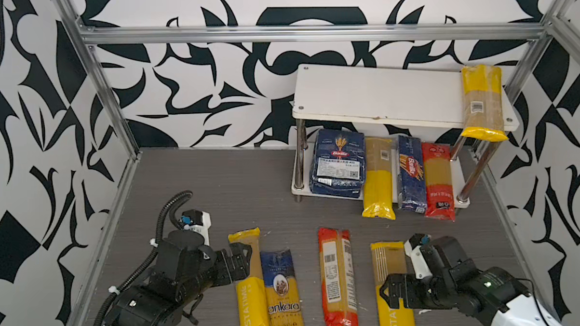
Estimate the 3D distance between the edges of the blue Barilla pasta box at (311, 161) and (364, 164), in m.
0.146
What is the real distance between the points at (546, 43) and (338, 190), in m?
0.665
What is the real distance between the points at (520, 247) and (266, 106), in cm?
85.7
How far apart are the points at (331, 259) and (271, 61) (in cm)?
57.3
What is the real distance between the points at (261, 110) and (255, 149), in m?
0.172
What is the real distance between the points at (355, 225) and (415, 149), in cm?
30.2
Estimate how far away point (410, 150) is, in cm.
109.4
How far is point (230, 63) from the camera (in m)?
1.039
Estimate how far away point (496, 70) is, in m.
0.888
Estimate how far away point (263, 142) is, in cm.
125.2
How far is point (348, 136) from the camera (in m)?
1.083
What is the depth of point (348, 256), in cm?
95.4
